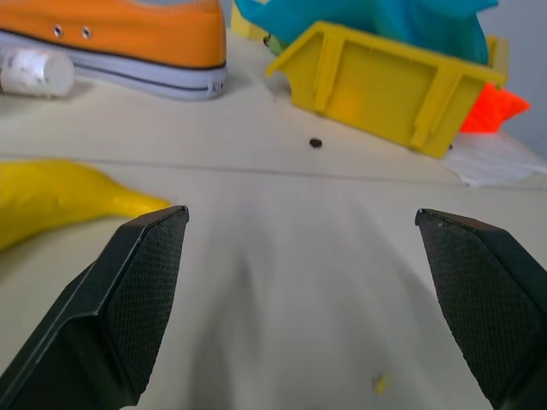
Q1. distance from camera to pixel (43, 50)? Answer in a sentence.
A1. Relative to the camera, pixel (43, 50) sits at a depth of 241 millimetres.

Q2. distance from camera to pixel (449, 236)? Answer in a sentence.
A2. Relative to the camera, pixel (449, 236) sits at a depth of 84 millimetres.

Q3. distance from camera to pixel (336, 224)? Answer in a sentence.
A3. Relative to the camera, pixel (336, 224) sits at a depth of 190 millimetres.

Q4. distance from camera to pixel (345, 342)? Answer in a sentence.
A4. Relative to the camera, pixel (345, 342) sits at a depth of 131 millimetres.

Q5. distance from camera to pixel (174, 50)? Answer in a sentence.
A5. Relative to the camera, pixel (174, 50) sits at a depth of 277 millimetres.

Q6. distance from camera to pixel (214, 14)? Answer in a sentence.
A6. Relative to the camera, pixel (214, 14) sits at a depth of 276 millimetres.

